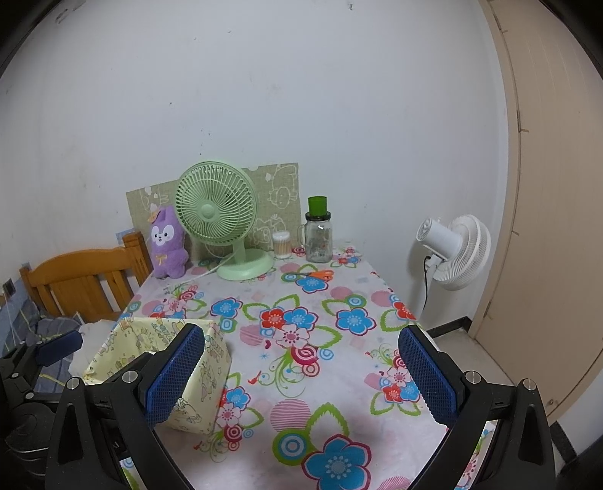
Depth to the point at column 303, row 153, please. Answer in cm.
Around 69.7 centimeters.
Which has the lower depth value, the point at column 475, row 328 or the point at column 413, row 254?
The point at column 413, row 254.
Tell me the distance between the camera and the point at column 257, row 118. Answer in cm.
Around 63.3 centimeters.
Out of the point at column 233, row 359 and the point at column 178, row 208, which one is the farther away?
The point at column 178, row 208.
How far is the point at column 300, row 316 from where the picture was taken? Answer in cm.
Around 46.9 centimeters.
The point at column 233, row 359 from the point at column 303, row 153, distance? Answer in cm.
Around 60.3 centimeters.
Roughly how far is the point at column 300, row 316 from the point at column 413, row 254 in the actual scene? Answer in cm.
Around 65.6 centimeters.
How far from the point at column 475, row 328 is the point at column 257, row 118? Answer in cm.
Around 157.5 centimeters.
